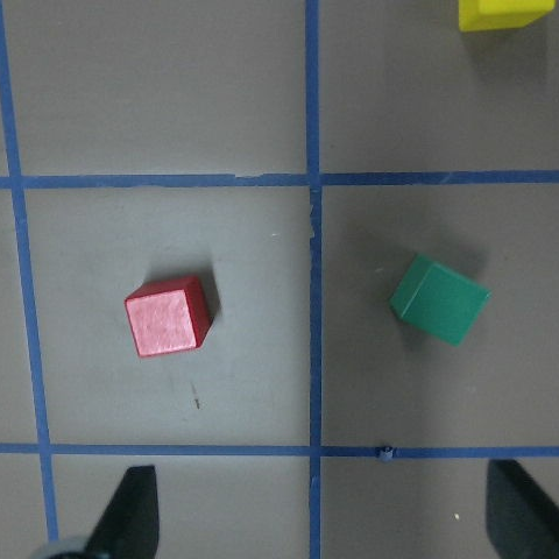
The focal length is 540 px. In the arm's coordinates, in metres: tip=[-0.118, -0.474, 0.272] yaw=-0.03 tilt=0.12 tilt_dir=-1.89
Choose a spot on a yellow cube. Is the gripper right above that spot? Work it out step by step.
Yellow cube: at (507, 20)
Spot straight below the gripper: (302, 275)
Offset right in the picture ~ 0.145 m
Offset up in the picture ~ 0.187 m
Picture right, in the arm's axes = (cos(yaw), sin(yaw)) = (cos(-0.03), sin(-0.03)) = (1.000, -0.030)
Picture up, in the arm's axes = (-sin(yaw), cos(yaw)) = (0.030, 1.000)
Move = offset right * picture right + offset up * picture up = 0.145 * (1.000, -0.030) + 0.187 * (0.030, 1.000) = (0.151, 0.183) m
Goal = tip + move = (-0.118, -0.474) + (0.151, 0.183) = (0.033, -0.291) m
Length of the move = sqrt(0.151**2 + 0.183**2) = 0.237 m
Lined up (within 0.02 m)? 0.237 >= 0.02, so no
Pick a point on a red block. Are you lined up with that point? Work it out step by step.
Red block: at (168, 311)
Spot straight below the gripper: (302, 275)
Offset right in the picture ~ -0.100 m
Offset up in the picture ~ -0.016 m
Picture right, in the arm's axes = (cos(yaw), sin(yaw)) = (cos(-0.03), sin(-0.03)) = (1.000, -0.030)
Picture up, in the arm's axes = (-sin(yaw), cos(yaw)) = (0.030, 1.000)
Move = offset right * picture right + offset up * picture up = -0.100 * (1.000, -0.030) + (-0.016) * (0.030, 1.000) = (-0.100, -0.013) m
Goal = tip + move = (-0.118, -0.474) + (-0.100, -0.013) = (-0.218, -0.487) m
Length of the move = sqrt((-0.100)**2 + (-0.013)**2) = 0.101 m
Lined up (within 0.02 m)? 0.101 >= 0.02, so no
